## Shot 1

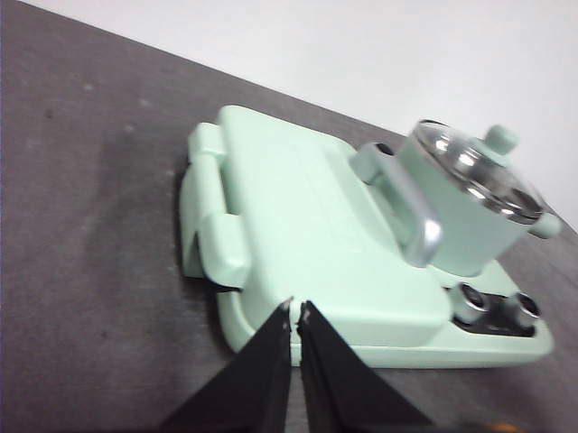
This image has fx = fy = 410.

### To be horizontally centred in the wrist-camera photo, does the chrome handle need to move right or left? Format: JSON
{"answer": "left"}

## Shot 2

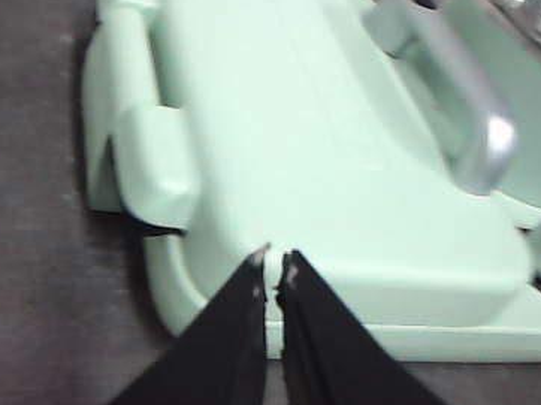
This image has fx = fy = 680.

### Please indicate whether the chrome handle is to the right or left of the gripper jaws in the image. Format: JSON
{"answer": "right"}

